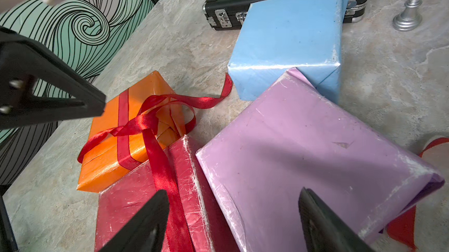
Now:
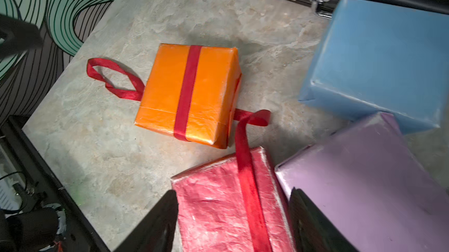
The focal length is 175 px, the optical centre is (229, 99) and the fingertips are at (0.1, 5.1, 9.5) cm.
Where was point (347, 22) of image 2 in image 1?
[254, 18]
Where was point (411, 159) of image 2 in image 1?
[318, 99]
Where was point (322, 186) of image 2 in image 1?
[236, 152]
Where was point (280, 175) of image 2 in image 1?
[199, 155]
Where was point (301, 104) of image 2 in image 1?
[245, 103]
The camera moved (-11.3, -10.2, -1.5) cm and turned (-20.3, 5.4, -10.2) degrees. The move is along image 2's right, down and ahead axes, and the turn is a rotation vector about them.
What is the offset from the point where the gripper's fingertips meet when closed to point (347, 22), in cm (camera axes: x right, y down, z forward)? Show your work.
Same point in image 1: (254, 18)
Lens distortion: small
Without the rotation = (254, 18) rotated by (20.3, -5.4, 10.2) degrees = (266, -68)
Disparity in y = -68 - 22 = -90 px
Pixels from centre = -68 - 99 = -167 px
Depth = (focal length * move down - pixels from centre * move ahead) / disparity = (175 * (-10.2) - (-167) * (-1.5)) / (-90) = (-1785 - 250.5) / (-90) = -2035.5 / (-90) = 22.6 cm
Right of the camera ≈ 15.2 cm
Down from the camera ≈ -9.3 cm
Offset = (right, down, depth) - fingertips = (15.2, -9.3, 22.6) - (0.1, 5.1, 9.5) = (15.1, -14.4, 13.1) cm
Between the fingers? no
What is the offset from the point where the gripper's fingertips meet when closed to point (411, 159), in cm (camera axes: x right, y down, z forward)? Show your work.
Same point in image 1: (318, 99)
Lens distortion: small
Without the rotation = (318, 99) rotated by (20.3, -5.4, 10.2) degrees = (306, 51)
Disparity in y = 51 - 159 = -108 px
Pixels from centre = 51 - 99 = -48 px
Depth = (focal length * move down - pixels from centre * move ahead) / disparity = (175 * (-10.2) - (-48) * (-1.5)) / (-108) = (-1785 - 72) / (-108) = -1857 / (-108) = 17.2 cm
Right of the camera ≈ 18.0 cm
Down from the camera ≈ 5.5 cm
Offset = (right, down, depth) - fingertips = (18.0, 5.5, 17.2) - (0.1, 5.1, 9.5) = (17.9, 0.4, 7.7) cm
Between the fingers? no
